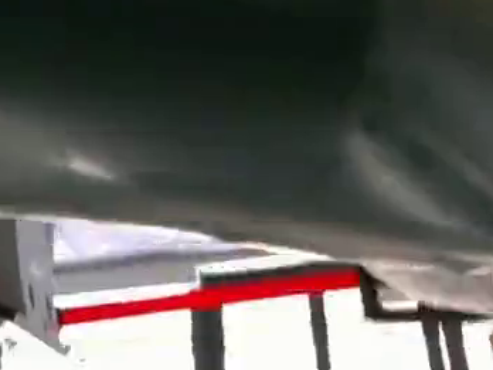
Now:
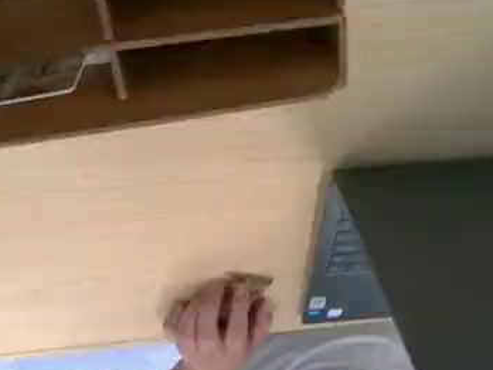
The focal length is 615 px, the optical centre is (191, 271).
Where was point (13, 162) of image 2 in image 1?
out of view
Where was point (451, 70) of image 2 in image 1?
out of view
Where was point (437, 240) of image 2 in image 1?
out of view
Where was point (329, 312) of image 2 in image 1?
out of view
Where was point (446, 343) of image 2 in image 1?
out of view
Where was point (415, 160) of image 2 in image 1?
out of view
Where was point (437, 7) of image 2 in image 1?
out of view
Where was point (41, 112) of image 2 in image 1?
out of view
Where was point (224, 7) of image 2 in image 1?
out of view
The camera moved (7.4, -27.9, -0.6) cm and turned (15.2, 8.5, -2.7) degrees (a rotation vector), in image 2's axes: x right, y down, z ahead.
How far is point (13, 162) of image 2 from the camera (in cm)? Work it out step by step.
In image 1: out of view, so can't triangulate
Depth ≈ 47.0 cm
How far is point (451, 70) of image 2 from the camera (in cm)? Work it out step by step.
In image 1: out of view, so can't triangulate
Depth ≈ 41.8 cm
